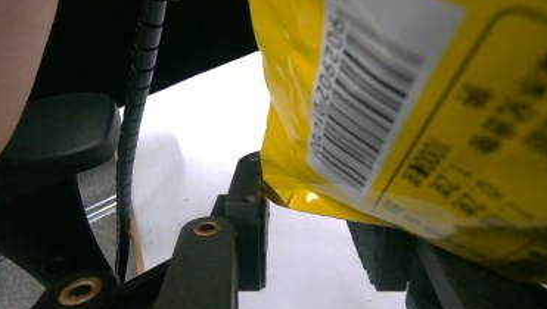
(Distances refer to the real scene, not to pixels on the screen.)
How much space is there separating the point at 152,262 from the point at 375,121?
21.6cm

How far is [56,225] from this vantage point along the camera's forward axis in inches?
11.36

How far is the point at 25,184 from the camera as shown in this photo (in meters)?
0.217

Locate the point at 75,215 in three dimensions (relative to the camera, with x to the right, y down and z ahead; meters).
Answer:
(-0.181, 0.056, 0.296)

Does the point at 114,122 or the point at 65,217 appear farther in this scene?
the point at 65,217

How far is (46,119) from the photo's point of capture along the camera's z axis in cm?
24.2

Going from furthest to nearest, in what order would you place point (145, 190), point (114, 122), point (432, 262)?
point (145, 190)
point (114, 122)
point (432, 262)

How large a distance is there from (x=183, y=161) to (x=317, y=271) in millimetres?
160

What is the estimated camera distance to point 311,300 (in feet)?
0.597

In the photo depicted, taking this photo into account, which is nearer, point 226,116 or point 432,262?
point 432,262

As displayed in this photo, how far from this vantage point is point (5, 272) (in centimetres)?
119.3

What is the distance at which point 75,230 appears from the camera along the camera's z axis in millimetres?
304

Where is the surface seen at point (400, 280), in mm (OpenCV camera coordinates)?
(33, 33, 81)

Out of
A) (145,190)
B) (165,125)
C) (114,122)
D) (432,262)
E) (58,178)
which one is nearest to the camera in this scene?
(432,262)

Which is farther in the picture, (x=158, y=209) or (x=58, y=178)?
(x=158, y=209)

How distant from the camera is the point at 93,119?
244 mm

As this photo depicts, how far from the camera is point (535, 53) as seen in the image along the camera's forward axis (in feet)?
0.107

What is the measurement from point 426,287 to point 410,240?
11mm

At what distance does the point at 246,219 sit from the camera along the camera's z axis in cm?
7.9

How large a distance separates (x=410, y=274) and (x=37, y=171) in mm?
235

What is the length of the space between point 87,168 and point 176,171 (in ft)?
0.240

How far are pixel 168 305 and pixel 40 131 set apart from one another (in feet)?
0.773

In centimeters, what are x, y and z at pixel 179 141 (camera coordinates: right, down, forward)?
(-9.1, -1.2, 31.2)
